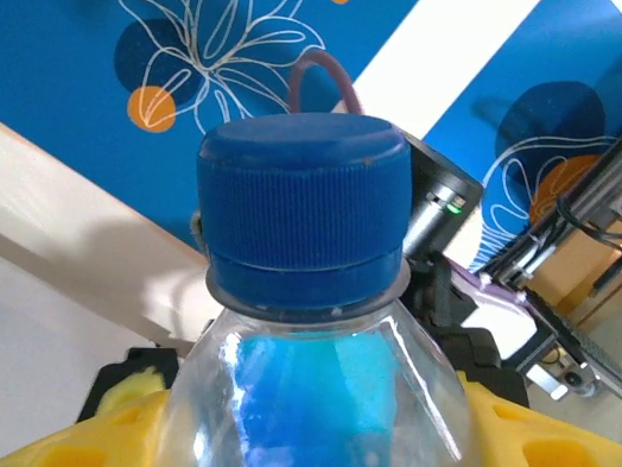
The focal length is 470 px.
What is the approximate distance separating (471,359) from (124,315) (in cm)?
62.8

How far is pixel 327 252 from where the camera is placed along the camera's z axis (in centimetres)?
6.5

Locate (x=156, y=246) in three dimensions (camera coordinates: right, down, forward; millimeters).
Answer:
(-227, 19, 682)

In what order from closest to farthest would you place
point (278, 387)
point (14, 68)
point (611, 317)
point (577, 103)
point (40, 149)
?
point (278, 387)
point (14, 68)
point (40, 149)
point (577, 103)
point (611, 317)

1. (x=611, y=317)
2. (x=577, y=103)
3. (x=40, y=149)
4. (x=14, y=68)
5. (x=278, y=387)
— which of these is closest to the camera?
(x=278, y=387)

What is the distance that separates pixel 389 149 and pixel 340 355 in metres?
0.030

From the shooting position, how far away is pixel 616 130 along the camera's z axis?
2.225 ft

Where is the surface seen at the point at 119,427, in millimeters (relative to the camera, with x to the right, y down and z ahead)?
(-32, 33, 77)

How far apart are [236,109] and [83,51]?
0.199 metres

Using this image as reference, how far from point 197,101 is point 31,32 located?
0.210 meters

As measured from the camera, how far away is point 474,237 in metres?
0.723

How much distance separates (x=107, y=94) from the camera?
0.601 metres

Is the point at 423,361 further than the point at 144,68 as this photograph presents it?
No

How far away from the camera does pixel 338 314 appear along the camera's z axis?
0.068m

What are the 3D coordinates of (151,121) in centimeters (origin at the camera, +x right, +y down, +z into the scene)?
(-21.1, -14.7, 61.9)

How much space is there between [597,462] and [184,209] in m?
0.645

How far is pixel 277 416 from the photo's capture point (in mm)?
64

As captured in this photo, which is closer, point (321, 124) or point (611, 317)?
point (321, 124)

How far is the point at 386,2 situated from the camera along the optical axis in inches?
23.33

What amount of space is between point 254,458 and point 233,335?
18 millimetres

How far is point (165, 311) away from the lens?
0.723m

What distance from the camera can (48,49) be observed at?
57.7cm

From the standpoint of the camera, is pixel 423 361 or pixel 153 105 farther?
pixel 153 105
